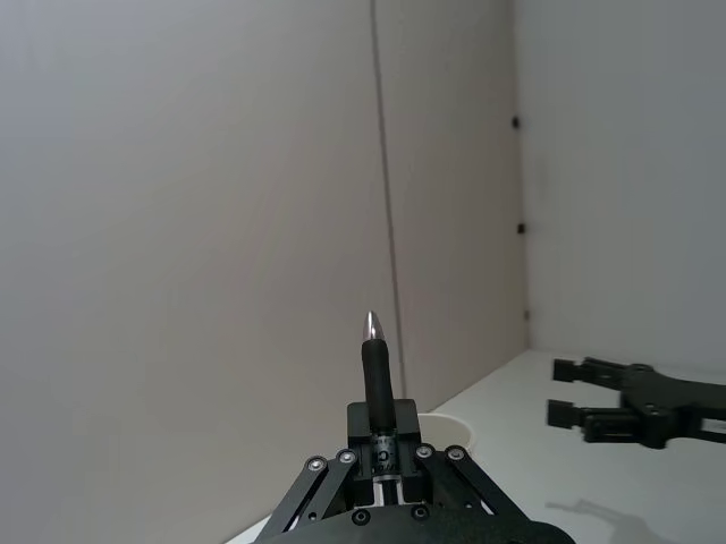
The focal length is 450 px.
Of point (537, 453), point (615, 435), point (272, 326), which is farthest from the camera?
point (537, 453)

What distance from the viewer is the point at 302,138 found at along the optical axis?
499 millimetres

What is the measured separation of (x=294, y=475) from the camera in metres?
0.496

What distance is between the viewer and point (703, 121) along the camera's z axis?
2.209 ft

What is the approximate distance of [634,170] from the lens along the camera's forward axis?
0.747 m

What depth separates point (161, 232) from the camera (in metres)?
0.387

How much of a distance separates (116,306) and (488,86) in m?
0.682

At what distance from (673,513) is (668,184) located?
510mm

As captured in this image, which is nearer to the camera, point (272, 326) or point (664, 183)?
point (272, 326)

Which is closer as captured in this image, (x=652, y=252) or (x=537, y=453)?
(x=537, y=453)

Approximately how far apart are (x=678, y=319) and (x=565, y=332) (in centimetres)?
19.4

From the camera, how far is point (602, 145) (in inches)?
30.35

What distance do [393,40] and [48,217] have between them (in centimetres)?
46.2

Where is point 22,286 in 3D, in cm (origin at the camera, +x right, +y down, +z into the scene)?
(-24.4, 1.5, 31.4)

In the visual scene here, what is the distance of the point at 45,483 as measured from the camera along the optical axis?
1.069 ft

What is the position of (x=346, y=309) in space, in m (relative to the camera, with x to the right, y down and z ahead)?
(-0.023, 0.055, 0.556)

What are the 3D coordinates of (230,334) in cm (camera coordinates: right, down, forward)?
(-13.1, 6.8, 43.7)

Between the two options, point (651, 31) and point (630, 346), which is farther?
point (630, 346)

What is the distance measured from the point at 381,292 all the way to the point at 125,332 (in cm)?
32.5

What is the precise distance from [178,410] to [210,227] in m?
0.170

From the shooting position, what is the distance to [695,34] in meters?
0.661

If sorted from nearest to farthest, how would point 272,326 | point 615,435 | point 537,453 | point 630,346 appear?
1. point 615,435
2. point 272,326
3. point 537,453
4. point 630,346

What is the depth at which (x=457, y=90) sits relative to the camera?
70.7cm
